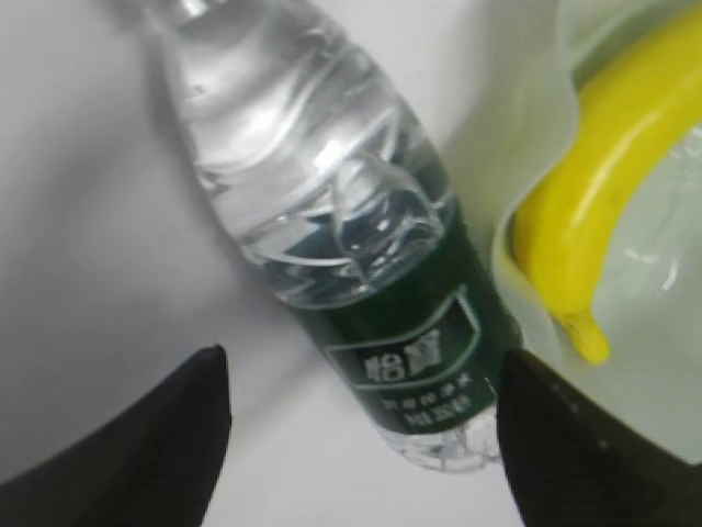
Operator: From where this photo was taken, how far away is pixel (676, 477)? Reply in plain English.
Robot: Depth: 7.2 cm.
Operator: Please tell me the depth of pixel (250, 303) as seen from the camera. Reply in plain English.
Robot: 17.9 cm or so.
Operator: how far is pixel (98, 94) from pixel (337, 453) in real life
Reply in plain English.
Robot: approx 15.3 cm
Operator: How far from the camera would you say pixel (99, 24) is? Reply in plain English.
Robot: Maybe 13.9 cm.
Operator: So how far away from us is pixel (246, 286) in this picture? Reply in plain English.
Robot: 17.6 cm.
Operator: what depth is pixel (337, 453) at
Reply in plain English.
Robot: Pixel (337, 453) sits about 21.3 cm away.
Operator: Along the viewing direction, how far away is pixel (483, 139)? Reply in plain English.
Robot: 20.2 cm.
